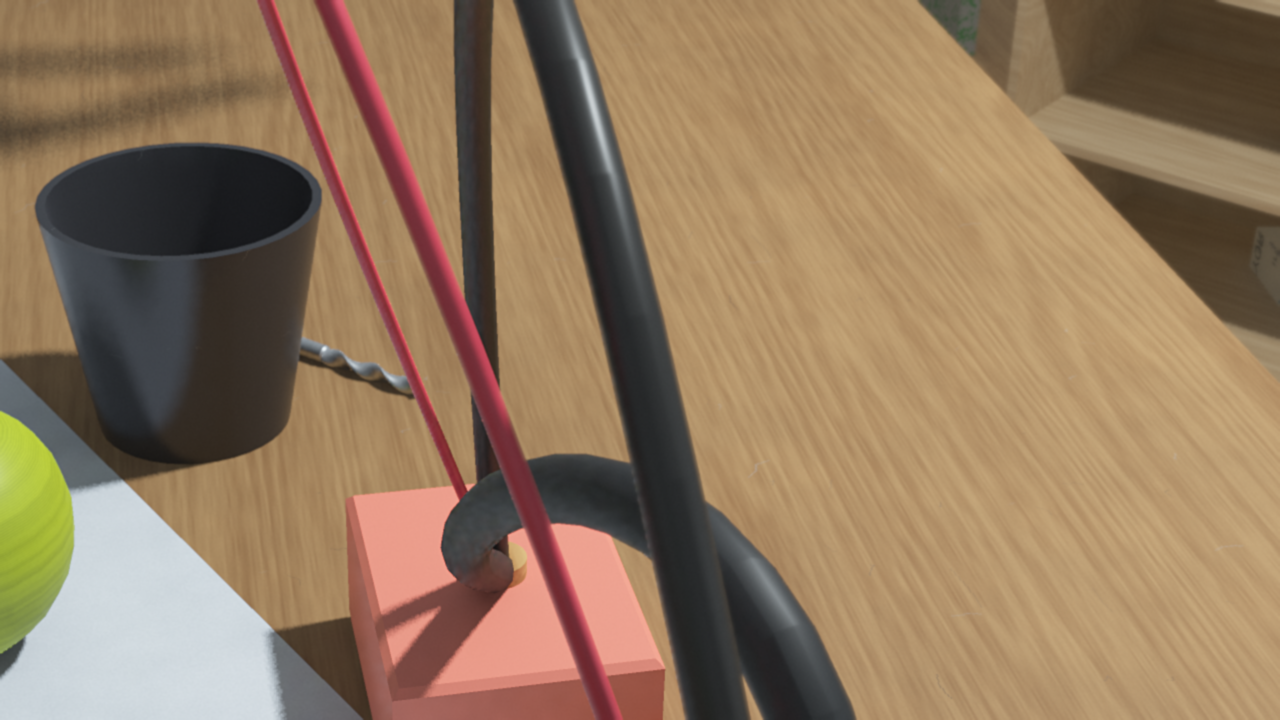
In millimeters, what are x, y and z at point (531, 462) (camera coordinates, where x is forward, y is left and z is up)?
(346, 17, -16)

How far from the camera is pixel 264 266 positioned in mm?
654

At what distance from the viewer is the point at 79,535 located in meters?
0.65

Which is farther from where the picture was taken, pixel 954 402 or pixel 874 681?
pixel 954 402

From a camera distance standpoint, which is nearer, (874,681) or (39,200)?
(874,681)

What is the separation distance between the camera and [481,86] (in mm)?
420

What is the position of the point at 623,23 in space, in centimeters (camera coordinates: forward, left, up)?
(104.9, 0.8, 16.1)

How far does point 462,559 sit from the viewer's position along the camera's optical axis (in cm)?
44.2

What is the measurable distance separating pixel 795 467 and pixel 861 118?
296 mm

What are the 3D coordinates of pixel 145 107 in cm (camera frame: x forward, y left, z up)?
(93.8, 21.2, 10.8)

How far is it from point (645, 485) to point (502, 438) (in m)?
0.02

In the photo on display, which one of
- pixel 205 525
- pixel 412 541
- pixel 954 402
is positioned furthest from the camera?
pixel 954 402

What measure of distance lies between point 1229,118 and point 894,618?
1.30 meters

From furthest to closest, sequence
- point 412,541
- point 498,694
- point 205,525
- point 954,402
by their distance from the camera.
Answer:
point 954,402, point 205,525, point 412,541, point 498,694

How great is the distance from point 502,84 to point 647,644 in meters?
0.48

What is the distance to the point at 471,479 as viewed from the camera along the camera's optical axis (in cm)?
68.5

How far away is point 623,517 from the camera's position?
30.0 cm

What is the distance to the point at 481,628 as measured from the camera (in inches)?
21.51

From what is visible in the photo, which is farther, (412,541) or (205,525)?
(205,525)

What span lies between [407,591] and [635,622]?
59 mm

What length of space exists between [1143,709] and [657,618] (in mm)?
137

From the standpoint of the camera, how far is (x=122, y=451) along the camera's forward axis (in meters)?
0.69

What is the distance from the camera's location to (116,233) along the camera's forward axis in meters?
0.71
